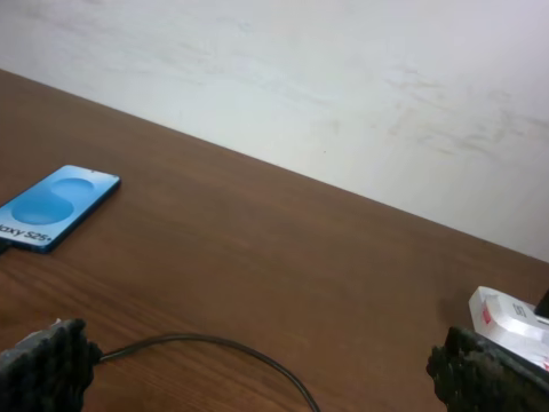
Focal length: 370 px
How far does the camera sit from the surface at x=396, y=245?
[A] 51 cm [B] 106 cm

[A] 51 cm

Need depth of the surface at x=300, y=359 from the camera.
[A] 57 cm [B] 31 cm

[B] 31 cm

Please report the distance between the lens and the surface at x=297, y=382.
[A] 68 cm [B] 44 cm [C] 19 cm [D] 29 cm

[D] 29 cm

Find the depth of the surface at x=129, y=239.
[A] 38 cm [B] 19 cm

[A] 38 cm

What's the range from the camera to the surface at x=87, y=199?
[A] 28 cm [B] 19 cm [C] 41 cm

[C] 41 cm

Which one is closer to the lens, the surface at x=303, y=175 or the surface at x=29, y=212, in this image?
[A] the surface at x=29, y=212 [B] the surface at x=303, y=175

[A] the surface at x=29, y=212

